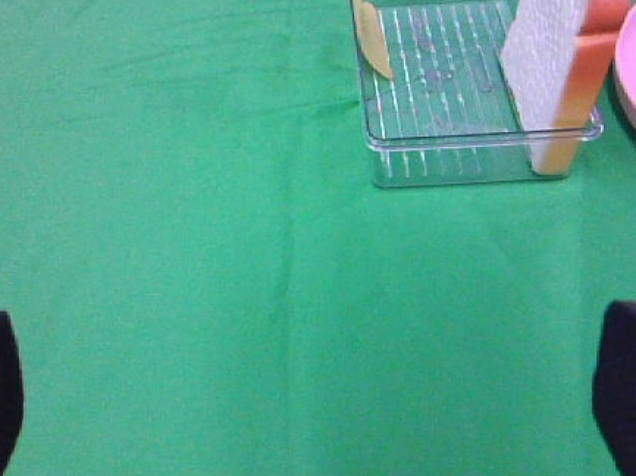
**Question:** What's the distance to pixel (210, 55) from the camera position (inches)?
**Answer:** 20.3 in.

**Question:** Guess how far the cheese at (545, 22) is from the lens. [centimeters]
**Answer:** 40.3 cm.

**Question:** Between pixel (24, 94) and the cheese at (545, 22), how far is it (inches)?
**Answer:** 13.7 in.

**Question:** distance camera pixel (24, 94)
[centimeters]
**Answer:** 49.7 cm.

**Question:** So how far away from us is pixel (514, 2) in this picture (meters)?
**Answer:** 0.538 m.

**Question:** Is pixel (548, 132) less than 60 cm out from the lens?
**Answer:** Yes.

